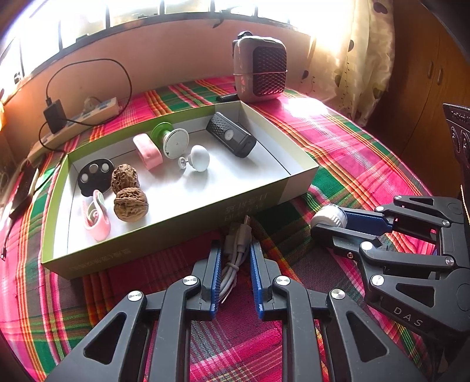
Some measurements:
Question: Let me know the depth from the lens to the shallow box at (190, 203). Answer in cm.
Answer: about 15.3cm

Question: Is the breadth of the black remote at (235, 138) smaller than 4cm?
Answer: yep

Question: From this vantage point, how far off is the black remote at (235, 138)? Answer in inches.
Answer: about 7.1in

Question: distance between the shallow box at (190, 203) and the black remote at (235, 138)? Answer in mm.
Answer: about 83mm

